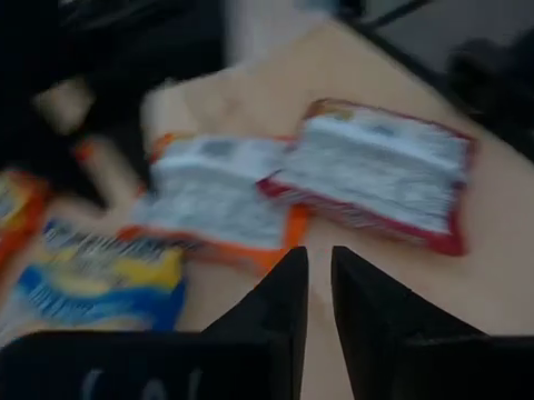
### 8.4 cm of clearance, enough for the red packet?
No.

